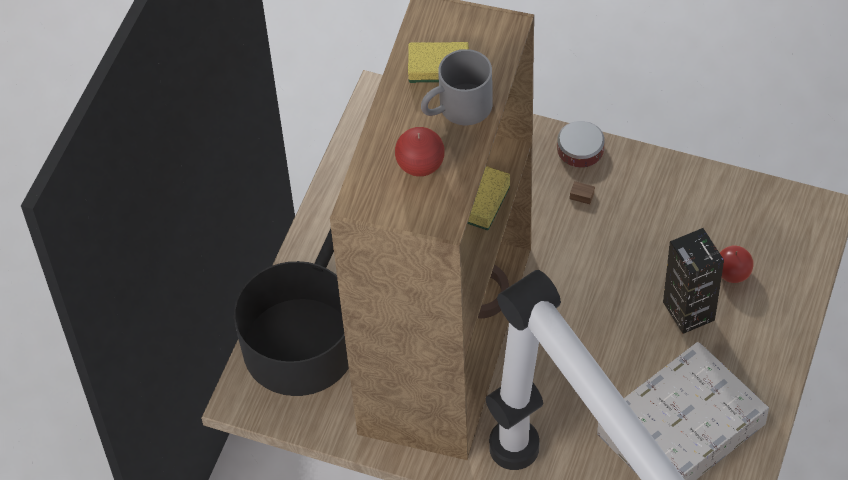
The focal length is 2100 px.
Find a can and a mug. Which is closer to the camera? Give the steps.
Can: at (580, 144), depth ~ 376.8 cm
Mug: at (462, 88), depth ~ 308.0 cm
Comparison: 308.0 < 376.8
Answer: mug
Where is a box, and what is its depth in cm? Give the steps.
Pixel: (693, 280)
Edge pixels: (666, 278), (719, 283)
Size in pixels = sqrt((719 - 666)**2 + (283 - 278)**2) = 53 px
Actual size ~ 9.2 cm
Distance from the camera = focal length * actual size / size in pixels = 2100 * 9.2 / 53 = 364.5 cm
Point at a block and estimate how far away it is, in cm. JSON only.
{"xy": [582, 192], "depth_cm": 372.9}
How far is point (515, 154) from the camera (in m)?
3.406
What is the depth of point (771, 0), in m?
5.024
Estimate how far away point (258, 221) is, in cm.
421.8
